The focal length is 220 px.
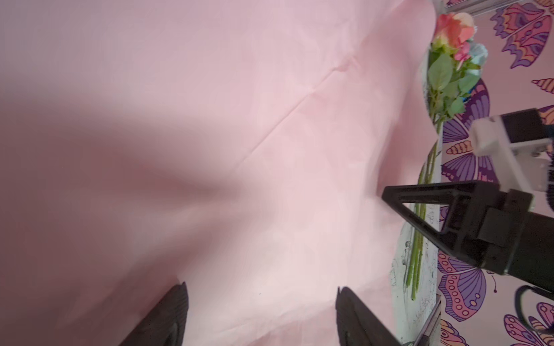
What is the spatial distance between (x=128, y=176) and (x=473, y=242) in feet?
0.87

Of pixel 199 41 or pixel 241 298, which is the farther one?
pixel 241 298

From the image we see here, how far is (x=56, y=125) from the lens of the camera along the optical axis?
65mm

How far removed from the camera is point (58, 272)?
6.8 centimetres

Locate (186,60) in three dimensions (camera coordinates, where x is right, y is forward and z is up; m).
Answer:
(-0.038, 0.092, 0.044)

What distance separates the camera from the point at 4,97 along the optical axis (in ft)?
0.18

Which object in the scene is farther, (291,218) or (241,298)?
(291,218)

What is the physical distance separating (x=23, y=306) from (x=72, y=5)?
0.09 meters

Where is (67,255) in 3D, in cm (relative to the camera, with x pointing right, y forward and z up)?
(-6.9, 6.9, -2.6)

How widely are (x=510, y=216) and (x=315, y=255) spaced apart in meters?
0.16

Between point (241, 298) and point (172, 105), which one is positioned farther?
point (241, 298)

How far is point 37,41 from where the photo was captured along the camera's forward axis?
0.06 metres

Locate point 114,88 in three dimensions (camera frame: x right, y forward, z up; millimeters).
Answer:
(-57, 75, 28)

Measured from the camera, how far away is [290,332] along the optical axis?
155mm

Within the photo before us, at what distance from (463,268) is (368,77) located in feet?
2.16

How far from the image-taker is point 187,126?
95 millimetres

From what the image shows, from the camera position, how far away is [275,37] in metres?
0.13

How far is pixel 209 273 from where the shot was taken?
0.11 metres

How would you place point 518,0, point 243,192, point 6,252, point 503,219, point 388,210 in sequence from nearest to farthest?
point 6,252 < point 243,192 < point 503,219 < point 388,210 < point 518,0

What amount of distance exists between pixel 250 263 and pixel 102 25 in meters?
0.12

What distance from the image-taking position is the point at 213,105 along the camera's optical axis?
0.10 metres

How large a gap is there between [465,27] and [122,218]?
0.63 meters

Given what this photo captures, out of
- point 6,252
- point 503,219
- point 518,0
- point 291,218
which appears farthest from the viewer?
point 518,0
